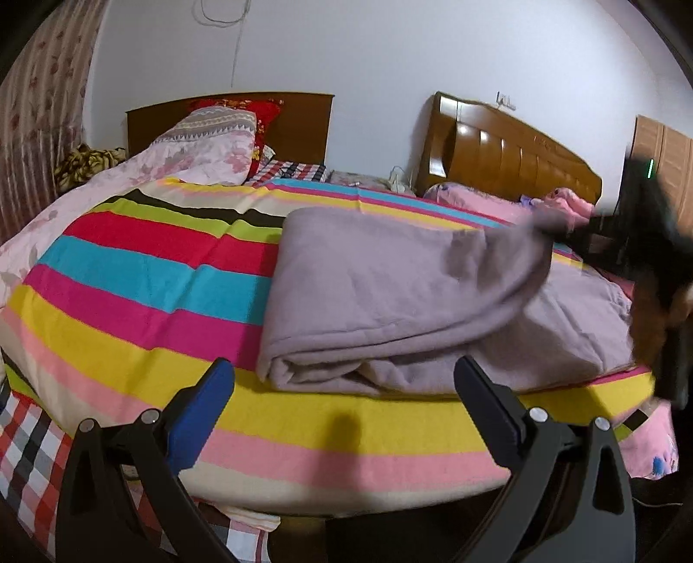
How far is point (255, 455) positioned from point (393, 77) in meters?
1.80

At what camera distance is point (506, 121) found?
1.29 m

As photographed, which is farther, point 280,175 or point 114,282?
point 280,175

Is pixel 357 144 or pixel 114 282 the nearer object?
pixel 114 282

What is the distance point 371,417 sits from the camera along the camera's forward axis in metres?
0.14

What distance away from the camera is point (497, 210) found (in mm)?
1134

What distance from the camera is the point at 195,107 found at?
1.16 m

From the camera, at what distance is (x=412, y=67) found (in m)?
1.20

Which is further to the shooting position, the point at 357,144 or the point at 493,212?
the point at 357,144

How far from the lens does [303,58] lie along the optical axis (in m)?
1.16

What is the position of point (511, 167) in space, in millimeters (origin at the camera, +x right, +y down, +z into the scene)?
(1097, -770, 1387)

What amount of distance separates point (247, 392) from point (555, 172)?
87.93 inches

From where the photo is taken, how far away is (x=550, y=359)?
6.79 inches

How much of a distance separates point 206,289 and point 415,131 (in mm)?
1676

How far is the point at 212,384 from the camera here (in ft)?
0.28

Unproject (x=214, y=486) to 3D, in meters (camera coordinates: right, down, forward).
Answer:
(-0.066, 0.102, 0.094)

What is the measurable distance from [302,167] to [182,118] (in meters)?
0.92

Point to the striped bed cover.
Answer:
(143, 277)
